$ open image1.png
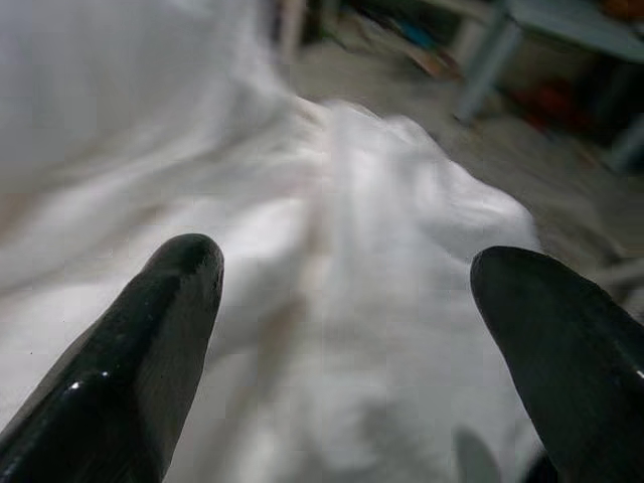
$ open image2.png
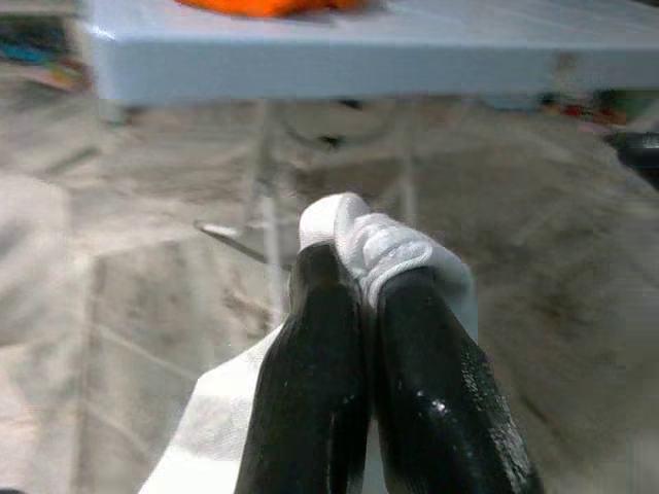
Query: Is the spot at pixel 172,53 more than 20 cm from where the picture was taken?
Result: yes
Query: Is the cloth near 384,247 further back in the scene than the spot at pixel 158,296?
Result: no
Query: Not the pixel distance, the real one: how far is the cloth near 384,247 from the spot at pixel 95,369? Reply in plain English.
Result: About 99.1 cm.
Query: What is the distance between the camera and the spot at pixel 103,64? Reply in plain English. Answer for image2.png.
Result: 27.2 cm or so.
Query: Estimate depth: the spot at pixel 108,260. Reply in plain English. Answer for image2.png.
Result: 109.3 cm or so.
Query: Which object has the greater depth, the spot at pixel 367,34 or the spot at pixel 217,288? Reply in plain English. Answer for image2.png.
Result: My answer is the spot at pixel 217,288.
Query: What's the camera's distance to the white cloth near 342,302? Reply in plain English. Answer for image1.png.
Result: The camera is 15.1 cm from the white cloth near 342,302.
